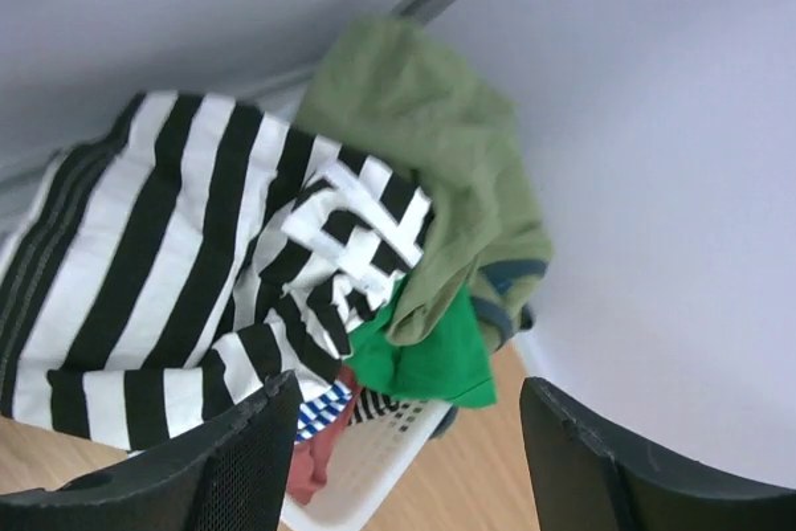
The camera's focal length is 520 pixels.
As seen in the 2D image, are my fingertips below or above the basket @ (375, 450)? Above.
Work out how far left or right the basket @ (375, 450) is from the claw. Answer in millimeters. Left: 36 millimeters.
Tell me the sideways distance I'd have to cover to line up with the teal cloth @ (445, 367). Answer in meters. Right: 0.021 meters.
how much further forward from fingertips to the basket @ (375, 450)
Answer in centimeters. 10.7 centimeters.
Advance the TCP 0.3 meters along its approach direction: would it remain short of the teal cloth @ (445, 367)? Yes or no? No.
